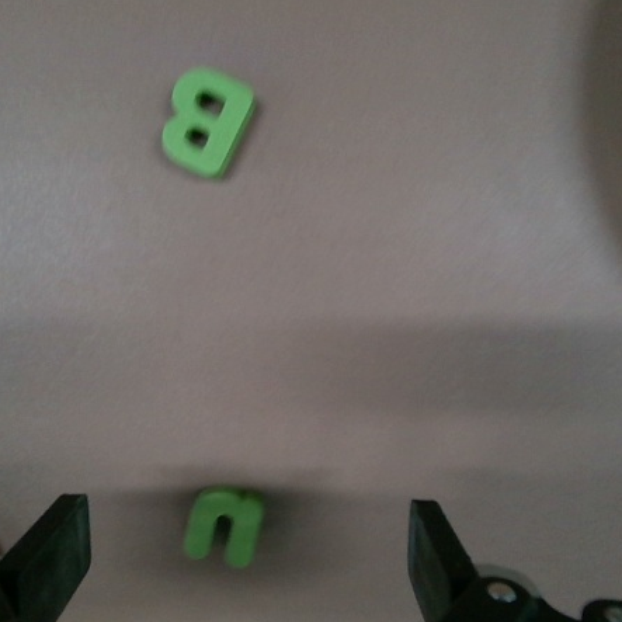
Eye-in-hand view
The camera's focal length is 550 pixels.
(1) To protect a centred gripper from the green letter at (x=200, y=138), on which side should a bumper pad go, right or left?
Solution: left
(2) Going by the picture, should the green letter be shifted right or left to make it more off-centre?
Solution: left
